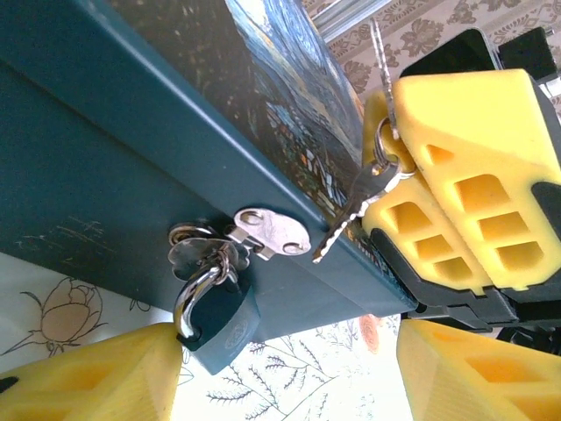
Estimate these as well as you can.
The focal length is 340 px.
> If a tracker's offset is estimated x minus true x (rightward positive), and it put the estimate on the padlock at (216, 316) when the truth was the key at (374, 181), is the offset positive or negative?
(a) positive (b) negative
(b)
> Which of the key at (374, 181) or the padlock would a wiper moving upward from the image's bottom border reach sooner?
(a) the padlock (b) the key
(a)
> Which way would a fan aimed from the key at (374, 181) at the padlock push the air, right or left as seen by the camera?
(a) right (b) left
(b)
